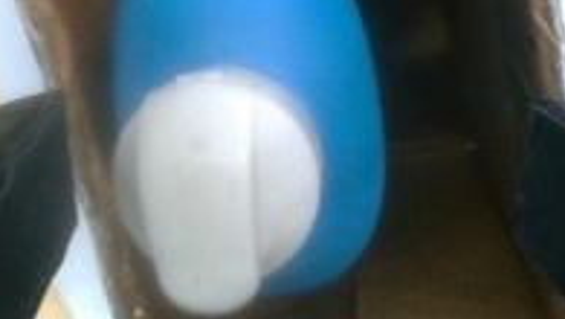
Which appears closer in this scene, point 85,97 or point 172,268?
point 172,268

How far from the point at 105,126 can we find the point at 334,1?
60mm

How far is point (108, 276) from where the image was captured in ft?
0.465

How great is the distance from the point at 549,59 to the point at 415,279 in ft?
0.258

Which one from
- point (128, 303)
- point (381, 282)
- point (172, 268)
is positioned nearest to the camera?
point (172, 268)

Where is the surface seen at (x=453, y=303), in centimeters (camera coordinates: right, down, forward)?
(4.1, 3.4, 15.8)

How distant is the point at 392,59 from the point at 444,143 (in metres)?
0.043

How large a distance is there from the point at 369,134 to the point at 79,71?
63 mm

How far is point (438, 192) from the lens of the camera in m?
0.226

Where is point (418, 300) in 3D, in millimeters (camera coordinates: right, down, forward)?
(33, 35, 163)

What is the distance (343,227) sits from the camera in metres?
0.120

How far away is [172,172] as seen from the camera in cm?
8.8

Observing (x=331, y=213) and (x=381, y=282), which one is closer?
(x=331, y=213)

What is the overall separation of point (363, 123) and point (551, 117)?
0.112 feet

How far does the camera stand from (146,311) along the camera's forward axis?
14.7 cm

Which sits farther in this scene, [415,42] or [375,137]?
[415,42]

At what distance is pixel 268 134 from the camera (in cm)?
9.0

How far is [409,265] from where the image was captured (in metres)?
0.180

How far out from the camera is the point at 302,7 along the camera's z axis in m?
0.110

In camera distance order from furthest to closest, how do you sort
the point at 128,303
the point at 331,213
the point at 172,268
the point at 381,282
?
1. the point at 381,282
2. the point at 128,303
3. the point at 331,213
4. the point at 172,268

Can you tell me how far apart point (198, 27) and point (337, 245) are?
0.049 m

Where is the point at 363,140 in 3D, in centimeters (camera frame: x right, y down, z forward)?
(1.5, -0.4, 11.6)

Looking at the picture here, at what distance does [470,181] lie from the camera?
23.0 centimetres
